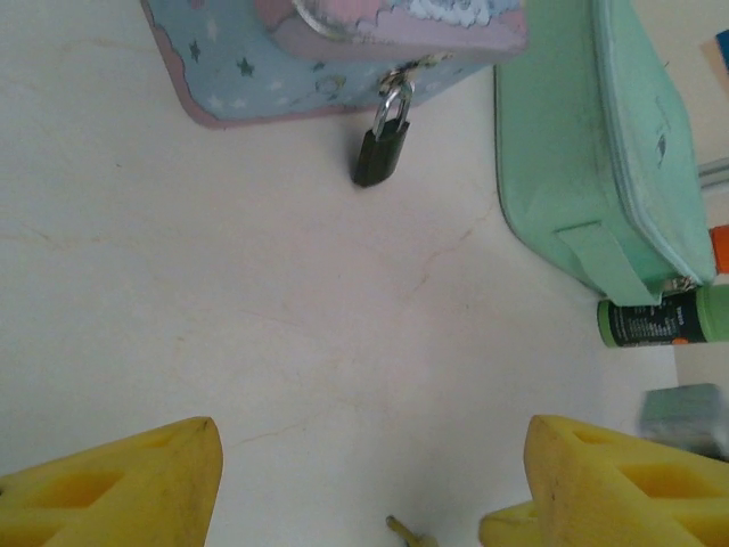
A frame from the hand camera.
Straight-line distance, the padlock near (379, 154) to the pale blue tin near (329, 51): 8.4 centimetres.
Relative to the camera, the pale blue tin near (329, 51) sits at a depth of 13.9 centimetres.
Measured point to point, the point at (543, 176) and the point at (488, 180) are 4.0 centimetres apart.
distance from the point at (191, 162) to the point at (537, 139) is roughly 25.2 centimetres
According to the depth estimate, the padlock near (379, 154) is 22.0 centimetres from the camera.
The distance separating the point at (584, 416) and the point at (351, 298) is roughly 27.9 centimetres.
